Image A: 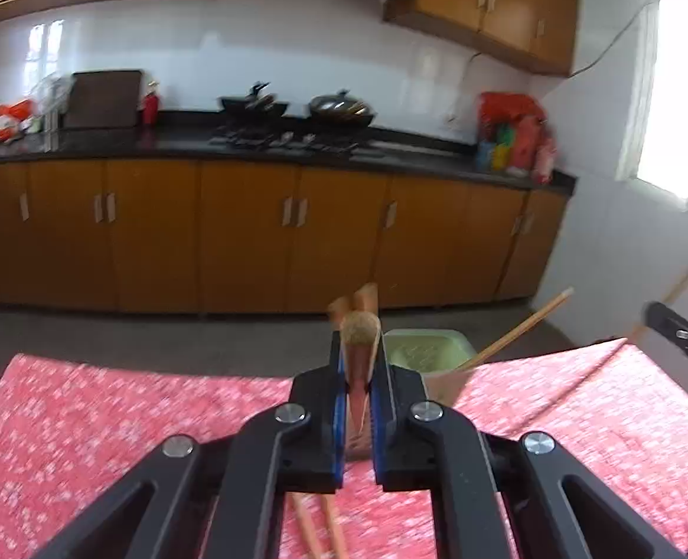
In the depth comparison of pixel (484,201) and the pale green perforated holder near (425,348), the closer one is the pale green perforated holder near (425,348).
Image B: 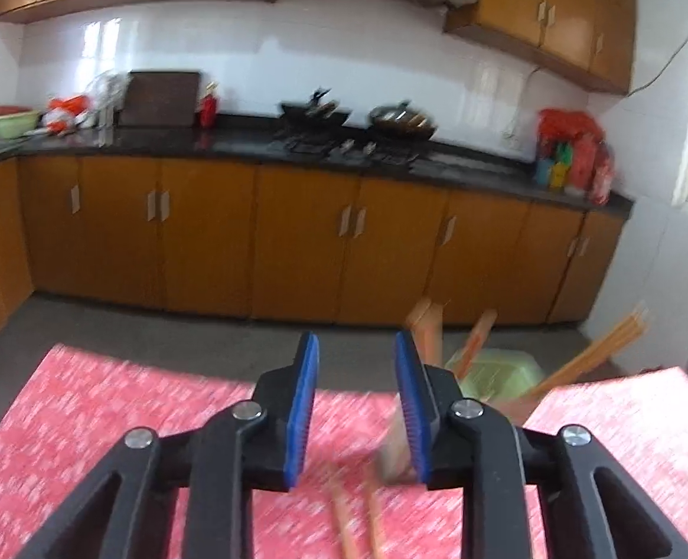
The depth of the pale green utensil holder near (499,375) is 1.1 feet.
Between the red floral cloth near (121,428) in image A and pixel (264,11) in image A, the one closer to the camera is the red floral cloth near (121,428) in image A.
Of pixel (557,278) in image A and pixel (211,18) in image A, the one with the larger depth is pixel (557,278) in image A.
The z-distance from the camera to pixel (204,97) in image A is 5.1 feet.
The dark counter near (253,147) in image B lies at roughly 4.3 feet from the camera.
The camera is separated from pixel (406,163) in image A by 4.8 feet.
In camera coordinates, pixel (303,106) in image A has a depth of 5.6 feet.
